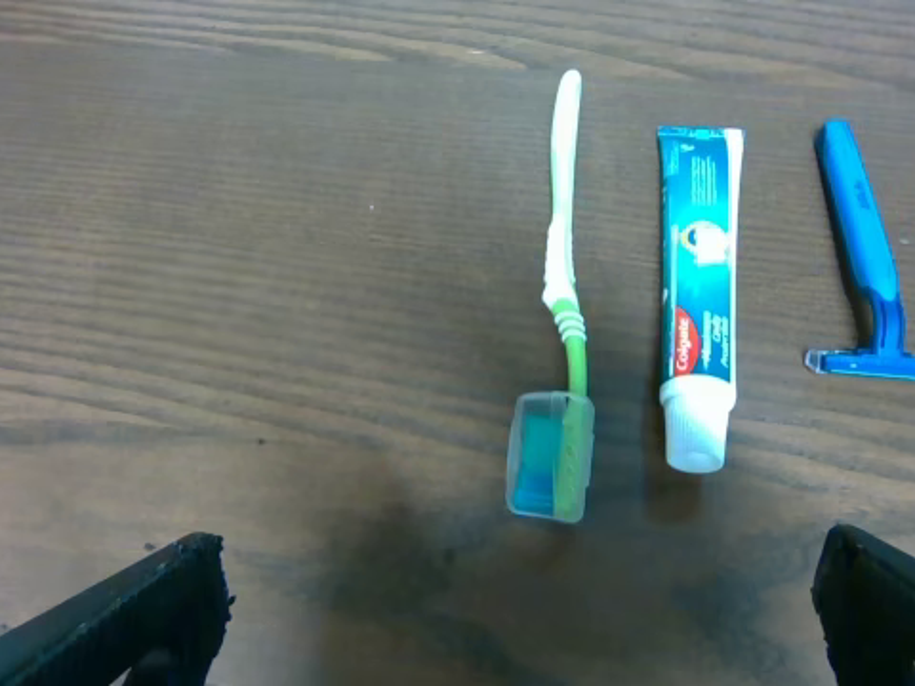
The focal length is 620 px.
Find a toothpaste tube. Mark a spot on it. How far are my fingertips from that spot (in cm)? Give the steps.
Where the fingertips would meet: at (500, 563), depth ≈ 9.5 cm
Toothpaste tube: at (700, 151), depth ≈ 23.3 cm
Forward = object depth - fingertip depth = 23.3 - 9.5 = 13.8 cm
Right of the fingertips ≈ 7.4 cm
Down from the fingertips ≈ -10.7 cm
Total distance = √(forward² + right² + down²) = √(13.8² + 7.4² + (-10.7)²) = 19.0 cm
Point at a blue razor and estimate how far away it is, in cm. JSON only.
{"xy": [881, 361], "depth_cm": 19.4}
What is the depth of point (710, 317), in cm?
19.0
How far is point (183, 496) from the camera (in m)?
0.185
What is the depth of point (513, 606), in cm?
16.9
